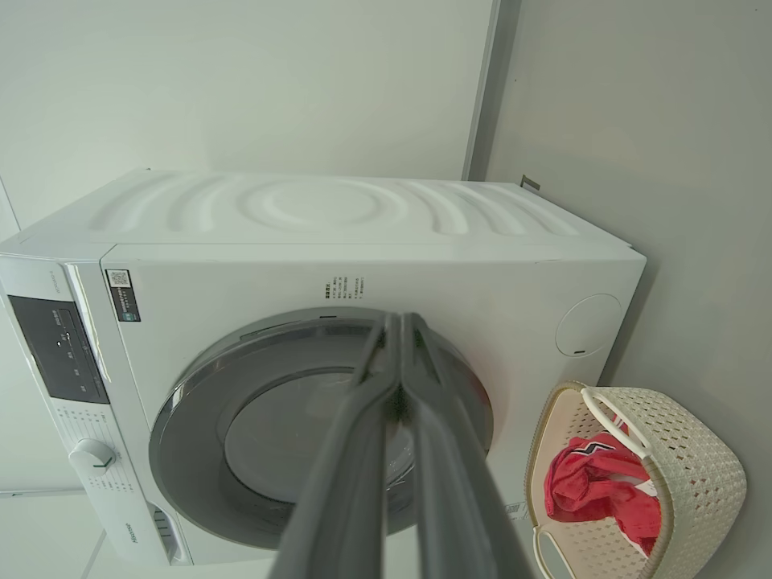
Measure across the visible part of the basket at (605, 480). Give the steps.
Actual size: about 27.3 cm
Endpoints: (526, 480), (745, 480)
Size in pixels = 745 - 526 = 219 px
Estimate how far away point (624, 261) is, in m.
0.500
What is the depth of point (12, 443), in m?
1.224
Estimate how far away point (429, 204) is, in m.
0.663
